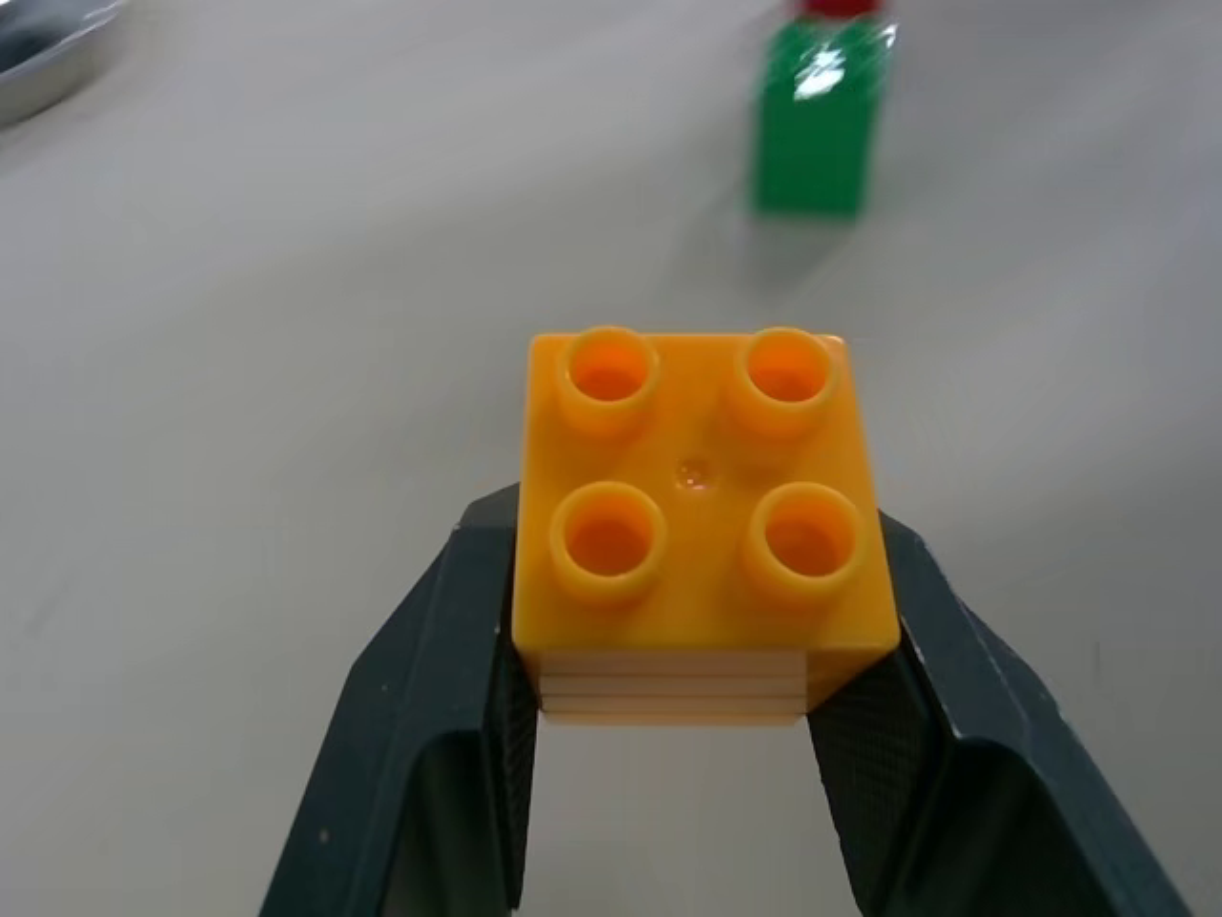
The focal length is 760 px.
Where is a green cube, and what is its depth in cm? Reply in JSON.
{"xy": [825, 75], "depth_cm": 20.2}
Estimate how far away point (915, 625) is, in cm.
6.9
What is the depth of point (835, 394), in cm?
7.2
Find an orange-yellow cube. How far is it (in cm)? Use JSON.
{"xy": [701, 577], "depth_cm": 6.9}
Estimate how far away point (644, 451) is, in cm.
7.5
